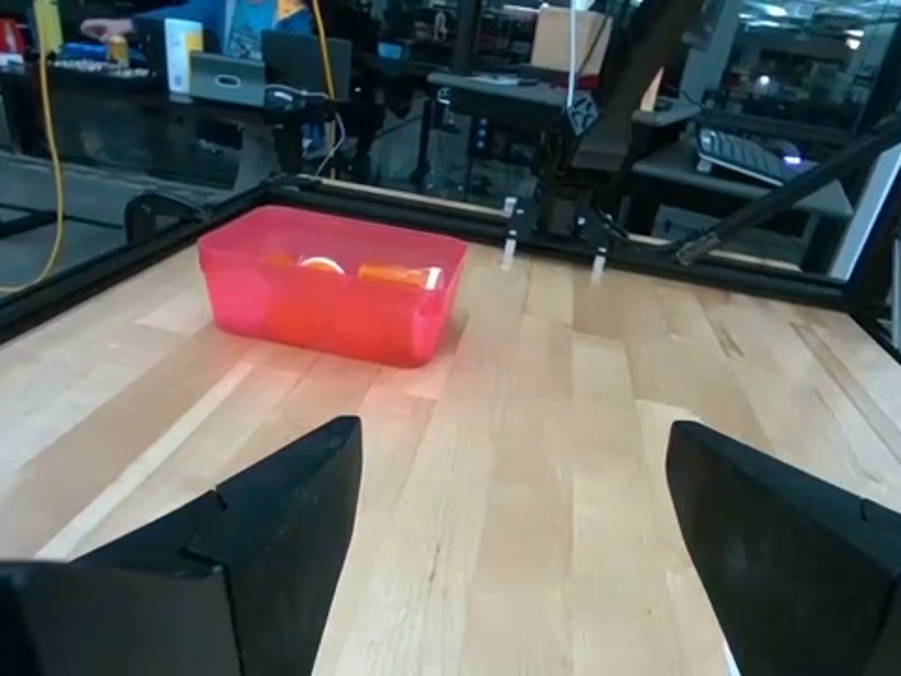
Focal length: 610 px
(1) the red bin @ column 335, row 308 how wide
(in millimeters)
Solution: around 180 mm
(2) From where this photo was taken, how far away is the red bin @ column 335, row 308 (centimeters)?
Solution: around 42.2 cm
